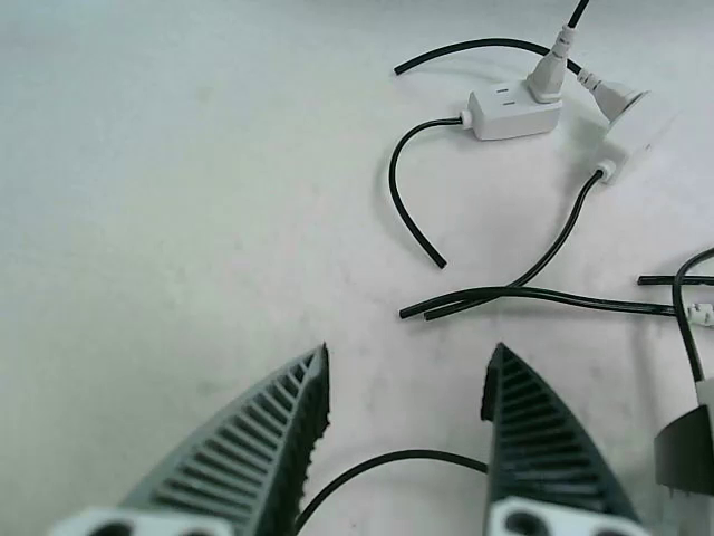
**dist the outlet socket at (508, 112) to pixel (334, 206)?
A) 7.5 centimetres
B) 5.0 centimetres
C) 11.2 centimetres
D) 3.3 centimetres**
C

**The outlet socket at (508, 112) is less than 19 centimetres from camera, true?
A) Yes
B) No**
B

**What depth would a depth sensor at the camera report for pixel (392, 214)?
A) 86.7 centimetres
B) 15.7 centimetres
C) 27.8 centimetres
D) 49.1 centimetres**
C

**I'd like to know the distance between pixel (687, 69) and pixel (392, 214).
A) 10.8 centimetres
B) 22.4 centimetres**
B

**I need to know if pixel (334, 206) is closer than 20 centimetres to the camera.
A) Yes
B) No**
B

